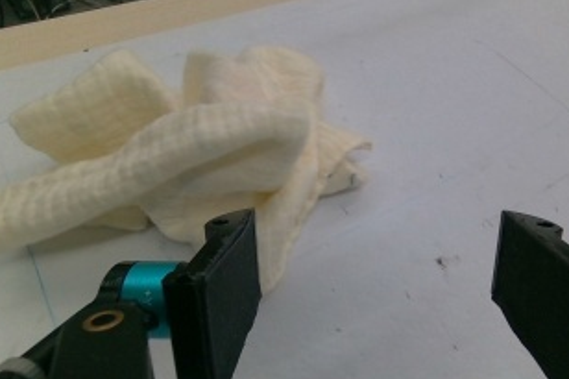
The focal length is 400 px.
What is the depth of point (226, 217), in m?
0.099
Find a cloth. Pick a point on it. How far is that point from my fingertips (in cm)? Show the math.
Where the fingertips would meet: at (372, 244), depth ≈ 11.4 cm
Cloth: at (172, 158), depth ≈ 15.3 cm
Ahead = object depth − fingertip depth = 15.3 − 11.4 = 3.9 cm
Right of the fingertips ≈ -7.3 cm
Down from the fingertips ≈ -3.1 cm
Total distance = √(ahead² + right² + down²) = √(3.9² + (-7.3)² + (-3.1)²) = 8.8 cm
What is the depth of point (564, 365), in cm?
7.7
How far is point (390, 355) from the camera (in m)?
0.182
